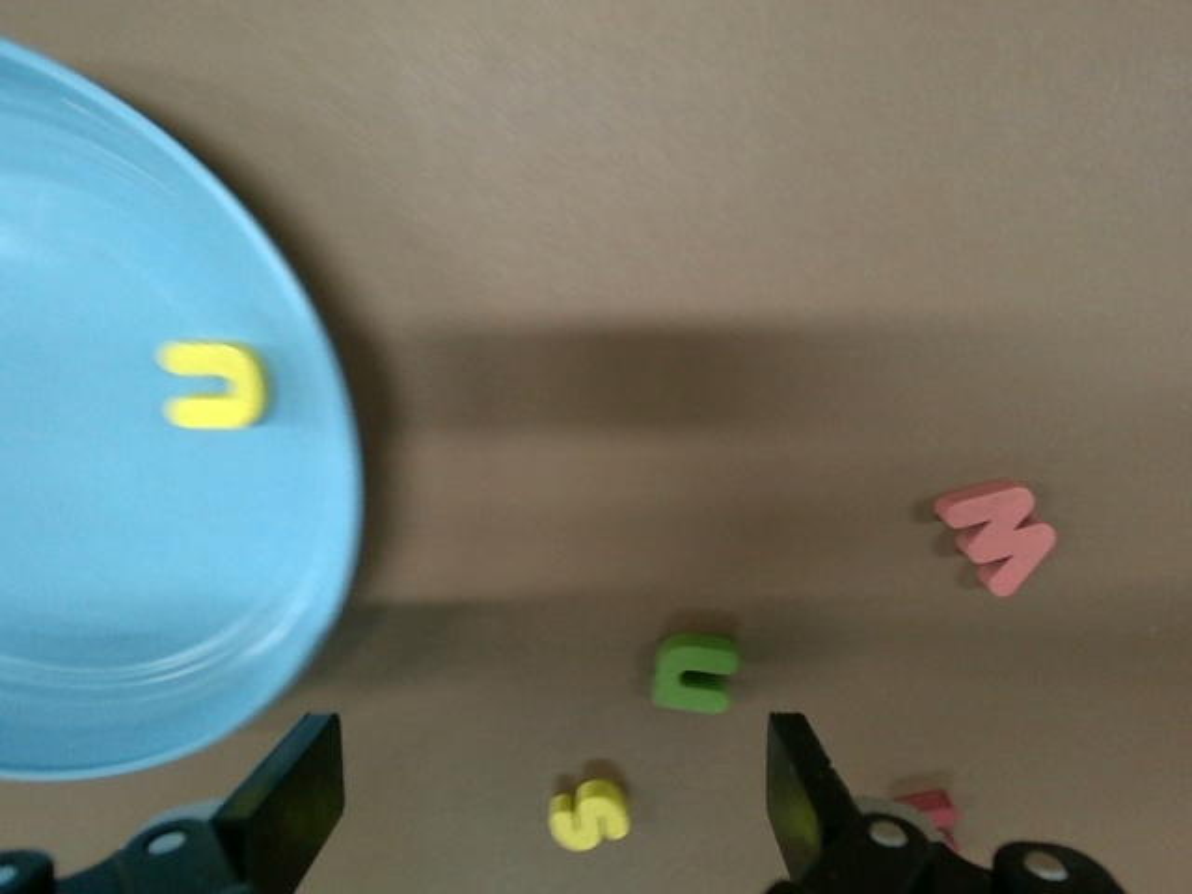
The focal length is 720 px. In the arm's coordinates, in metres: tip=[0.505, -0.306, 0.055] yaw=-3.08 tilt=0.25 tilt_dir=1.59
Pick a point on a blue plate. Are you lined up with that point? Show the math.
Blue plate: pixel (179, 559)
Where the gripper would land: (569, 595)
Offset right in the picture ~ -0.113 m
Offset up in the picture ~ 0.017 m
Picture right, in the arm's axes = (cos(yaw), sin(yaw)) = (cos(-3.08), sin(-3.08)) = (-0.998, -0.062)
Picture up, in the arm's axes = (-sin(yaw), cos(yaw)) = (0.062, -0.998)
Move = offset right * picture right + offset up * picture up = -0.113 * (-0.998, -0.062) + 0.017 * (0.062, -0.998) = (0.114, -0.010) m
New position = tip + move = (0.505, -0.306) + (0.114, -0.010) = (0.619, -0.316) m
Distance to move = sqrt(0.114**2 + (-0.010)**2) = 0.114 m
Lined up (within 0.02 m)? 0.114 >= 0.02, so no
